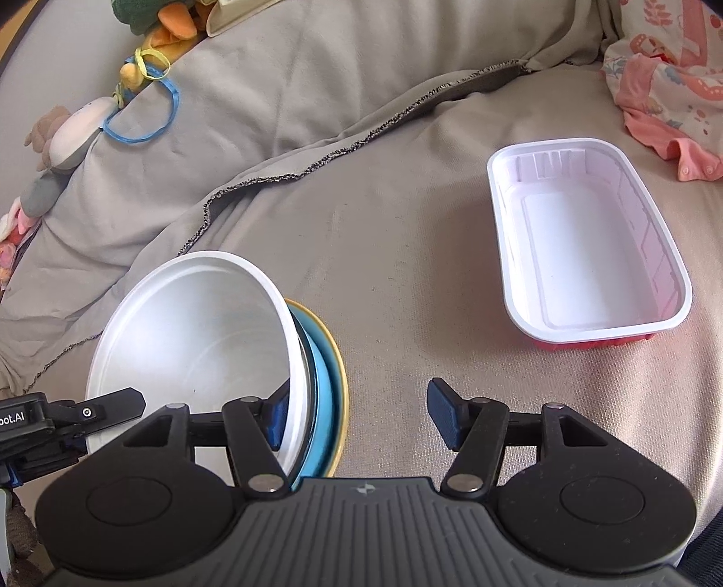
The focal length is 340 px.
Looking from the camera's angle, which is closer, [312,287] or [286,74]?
[312,287]

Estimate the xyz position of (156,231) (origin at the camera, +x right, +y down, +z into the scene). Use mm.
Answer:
(-403, -141, 545)

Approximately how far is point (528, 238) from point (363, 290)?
0.439 ft

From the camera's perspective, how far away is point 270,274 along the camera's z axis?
13.18 inches

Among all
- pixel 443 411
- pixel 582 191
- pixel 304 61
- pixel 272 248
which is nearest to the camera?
pixel 443 411

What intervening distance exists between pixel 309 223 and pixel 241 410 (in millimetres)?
298

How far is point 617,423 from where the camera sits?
13.8 cm

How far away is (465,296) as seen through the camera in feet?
0.731

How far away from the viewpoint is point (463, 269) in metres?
0.235

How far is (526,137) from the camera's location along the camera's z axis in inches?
11.10

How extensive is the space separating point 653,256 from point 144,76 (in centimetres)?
66.4

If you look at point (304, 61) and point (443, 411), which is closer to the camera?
point (443, 411)

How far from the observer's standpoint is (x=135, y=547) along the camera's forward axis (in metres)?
0.033

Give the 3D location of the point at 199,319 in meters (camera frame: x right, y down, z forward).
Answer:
(-0.087, 0.007, 0.161)

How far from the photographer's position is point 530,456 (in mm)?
148

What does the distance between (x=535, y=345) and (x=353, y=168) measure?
0.306 meters

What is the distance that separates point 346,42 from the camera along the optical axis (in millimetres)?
384
